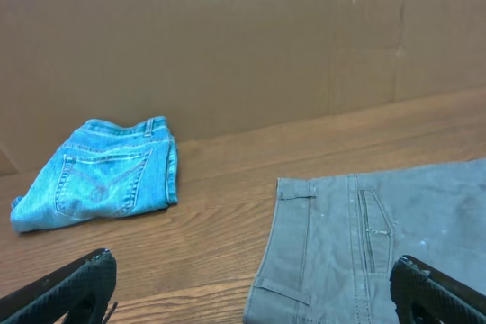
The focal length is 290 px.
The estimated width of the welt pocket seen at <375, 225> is 3.3 cm.
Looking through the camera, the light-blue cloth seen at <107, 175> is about 45.2 cm away.
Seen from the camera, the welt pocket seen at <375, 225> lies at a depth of 33.4 cm.
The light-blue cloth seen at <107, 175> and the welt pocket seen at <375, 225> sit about 39.0 cm from each other.
